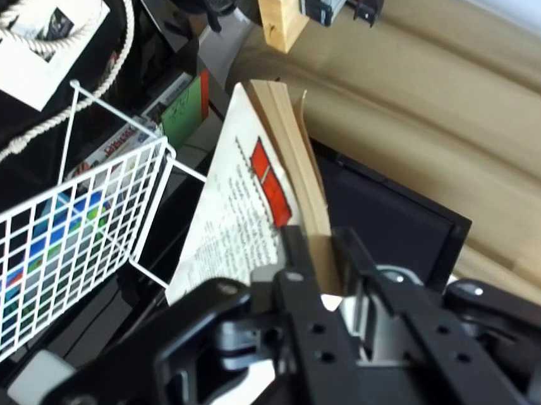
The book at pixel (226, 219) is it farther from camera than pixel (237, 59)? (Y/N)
N
